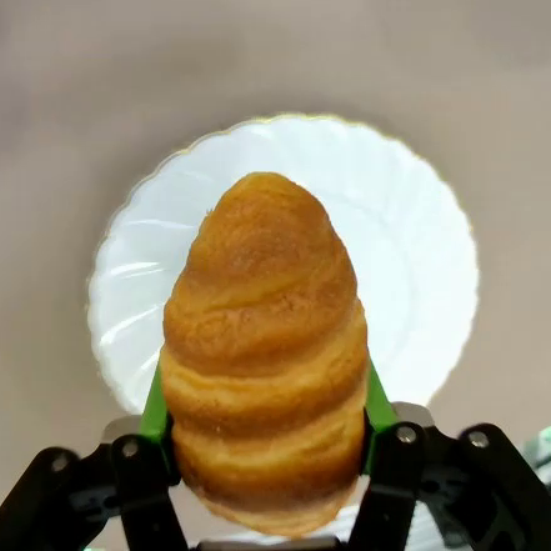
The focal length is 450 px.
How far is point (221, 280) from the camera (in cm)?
9.9
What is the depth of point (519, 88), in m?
0.216
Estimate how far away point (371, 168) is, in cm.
21.6
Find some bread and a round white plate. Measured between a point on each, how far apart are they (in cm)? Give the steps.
Bread: at (265, 362), depth ≈ 9.9 cm
Round white plate: at (401, 225), depth ≈ 23.0 cm
Difference across the image ≈ 9.2 cm
Depth difference = 23.0 - 9.9 = 13.1 cm
Total distance = √(difference across the image² + depth difference²) = √(9.2² + 13.1²) = 16.0 cm
